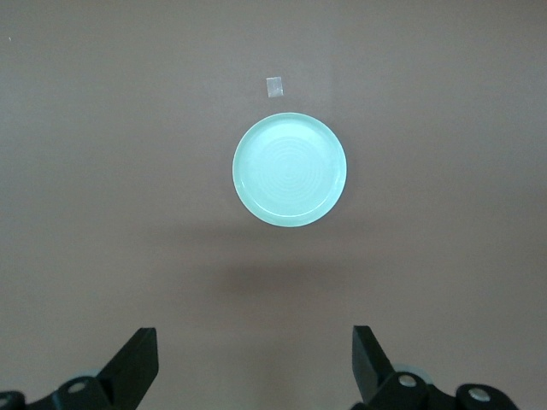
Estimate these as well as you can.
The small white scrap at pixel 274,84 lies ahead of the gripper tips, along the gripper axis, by 38 centimeters.
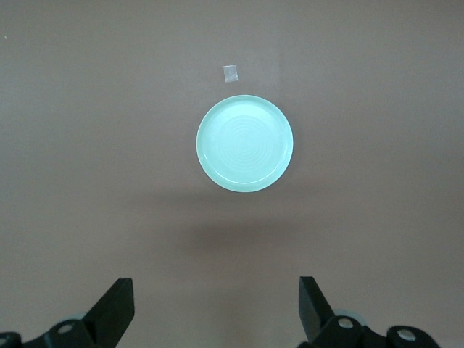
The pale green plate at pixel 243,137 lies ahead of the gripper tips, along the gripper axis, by 39 centimeters.
